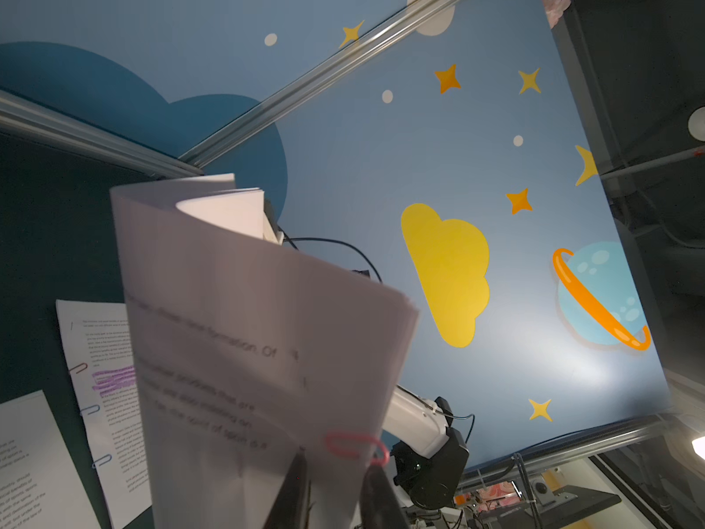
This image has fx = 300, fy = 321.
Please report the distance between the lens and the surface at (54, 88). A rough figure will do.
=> 43 cm.
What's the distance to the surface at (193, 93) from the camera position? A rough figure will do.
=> 57 cm.
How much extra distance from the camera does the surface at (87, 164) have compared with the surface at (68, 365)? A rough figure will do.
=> 17 cm.
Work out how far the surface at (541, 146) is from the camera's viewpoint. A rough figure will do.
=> 70 cm.
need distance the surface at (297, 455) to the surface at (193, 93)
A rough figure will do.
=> 67 cm.
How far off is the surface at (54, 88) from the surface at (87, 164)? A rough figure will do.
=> 13 cm.
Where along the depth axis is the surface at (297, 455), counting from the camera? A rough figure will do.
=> 8 cm.
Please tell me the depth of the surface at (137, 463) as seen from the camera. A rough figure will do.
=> 39 cm.
